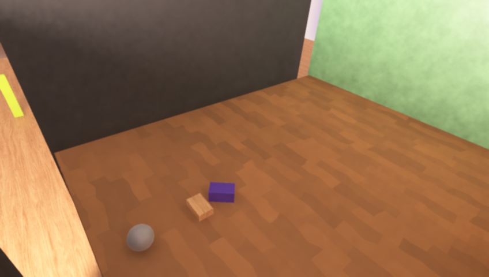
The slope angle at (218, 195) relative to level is 88 degrees.
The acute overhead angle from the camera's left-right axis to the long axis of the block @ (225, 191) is 0 degrees.
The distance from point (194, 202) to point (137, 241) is 0.150 m.
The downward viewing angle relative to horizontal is 35 degrees.
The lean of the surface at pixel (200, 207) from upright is 90 degrees.
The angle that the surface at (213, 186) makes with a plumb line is 90 degrees.
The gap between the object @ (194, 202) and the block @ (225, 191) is 0.011 m.
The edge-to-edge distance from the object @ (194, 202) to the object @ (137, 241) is 0.097 m.
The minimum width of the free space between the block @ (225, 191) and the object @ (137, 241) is 0.147 m.
